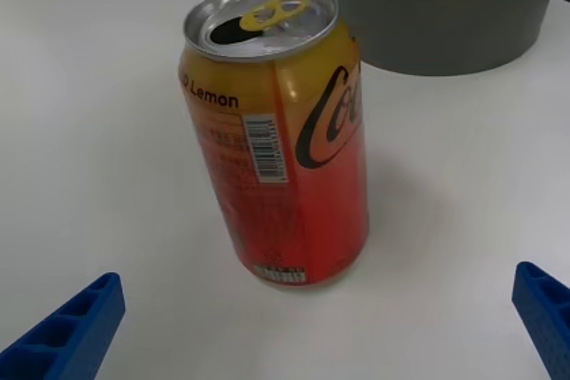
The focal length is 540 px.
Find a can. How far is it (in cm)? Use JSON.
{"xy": [278, 131], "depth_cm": 17.9}
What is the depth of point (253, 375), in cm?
21.3
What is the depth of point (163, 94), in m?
0.375
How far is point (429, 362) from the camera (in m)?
0.211
